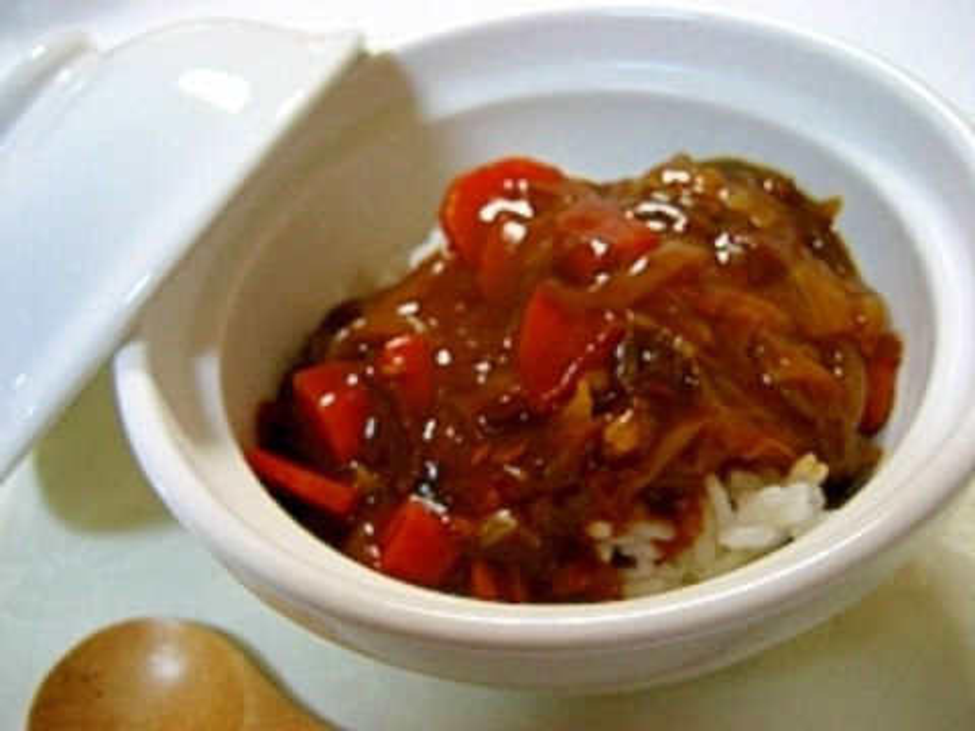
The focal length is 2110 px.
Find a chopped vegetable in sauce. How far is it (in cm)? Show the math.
Location: (577, 376)
Endpoints: (267, 480), (864, 285)
Apparent size = √((864 - 267)² + (480 - 285)²) = 628 px
Real size ≈ 12.0 cm
Depth = focal length · real size / apparent size = 2110 · 12.0 / 628 = 40.3 cm
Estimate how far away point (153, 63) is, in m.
0.420
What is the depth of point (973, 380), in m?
0.374
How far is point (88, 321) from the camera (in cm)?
38.6
